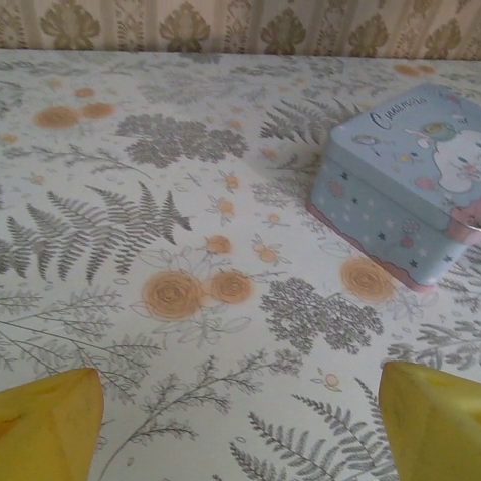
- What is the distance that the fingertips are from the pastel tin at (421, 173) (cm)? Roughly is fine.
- 24 cm
